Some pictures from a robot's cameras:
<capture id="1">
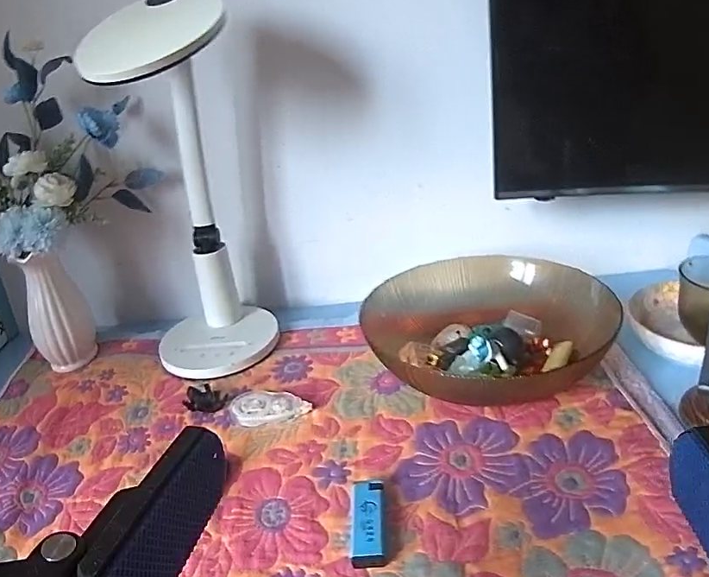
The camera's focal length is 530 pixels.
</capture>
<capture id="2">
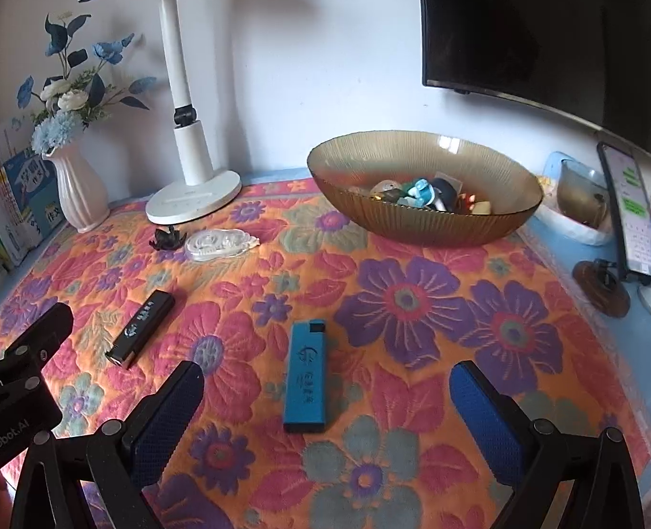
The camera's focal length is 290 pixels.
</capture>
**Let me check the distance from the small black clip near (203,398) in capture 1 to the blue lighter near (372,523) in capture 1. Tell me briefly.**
Roughly 24.6 cm.

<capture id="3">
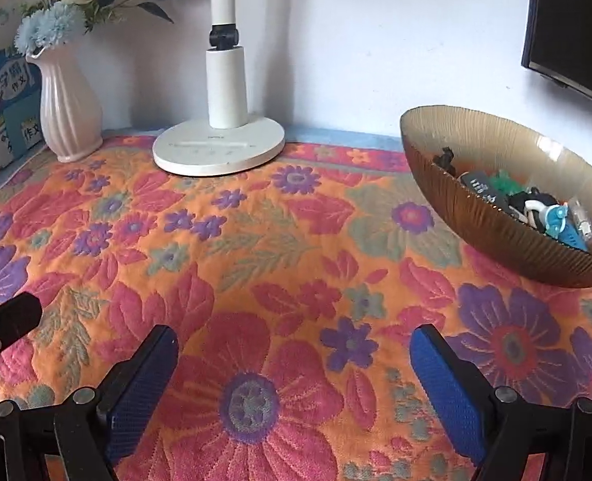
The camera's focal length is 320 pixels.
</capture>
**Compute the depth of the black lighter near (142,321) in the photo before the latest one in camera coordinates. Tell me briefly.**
Depth: 21.1 cm.

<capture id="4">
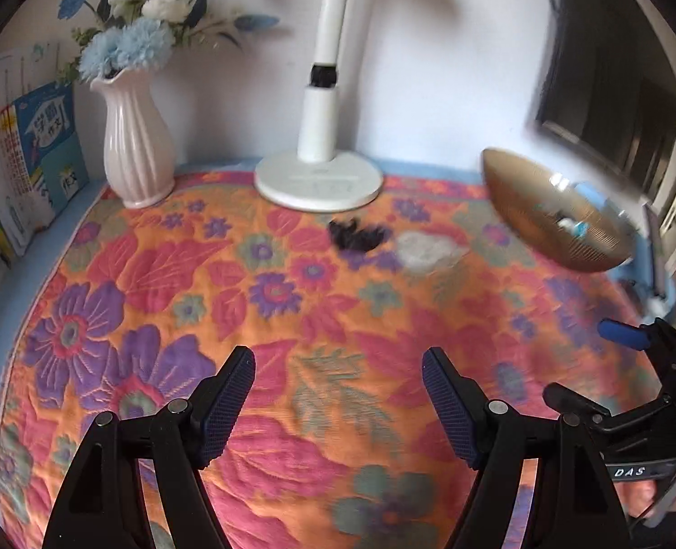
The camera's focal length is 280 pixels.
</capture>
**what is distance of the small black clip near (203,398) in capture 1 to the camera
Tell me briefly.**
53.4 cm or so.

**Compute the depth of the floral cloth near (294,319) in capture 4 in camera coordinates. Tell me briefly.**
Maybe 18.9 cm.

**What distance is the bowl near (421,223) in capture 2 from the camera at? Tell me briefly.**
Depth: 22.3 cm.

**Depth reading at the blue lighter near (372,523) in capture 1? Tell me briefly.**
About 36.3 cm.

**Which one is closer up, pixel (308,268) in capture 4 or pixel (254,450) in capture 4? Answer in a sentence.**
That would be pixel (254,450) in capture 4.

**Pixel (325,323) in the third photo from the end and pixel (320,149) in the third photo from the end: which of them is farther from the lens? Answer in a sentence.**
Pixel (320,149) in the third photo from the end, it's more distant.

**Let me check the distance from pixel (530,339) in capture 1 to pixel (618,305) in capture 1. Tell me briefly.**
Just about 9.8 cm.

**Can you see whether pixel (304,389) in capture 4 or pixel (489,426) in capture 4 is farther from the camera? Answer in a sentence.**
My answer is pixel (304,389) in capture 4.

